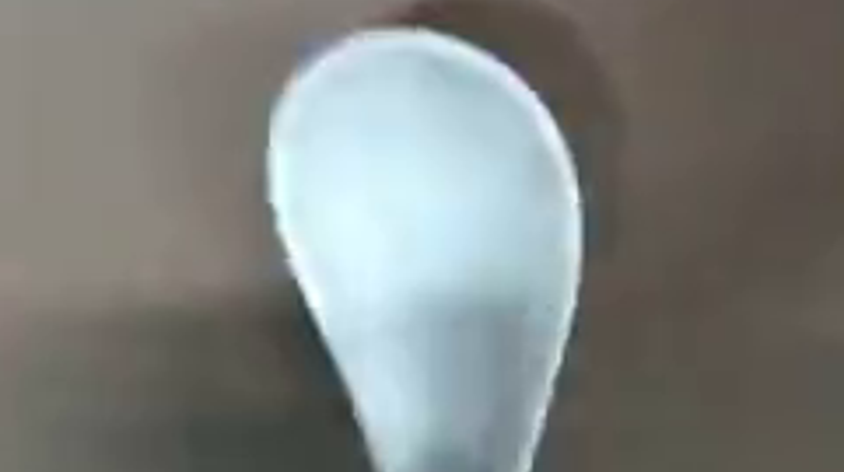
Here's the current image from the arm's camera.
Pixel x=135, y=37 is 0.0 centimeters above the work surface.
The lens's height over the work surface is 15.2 centimeters.
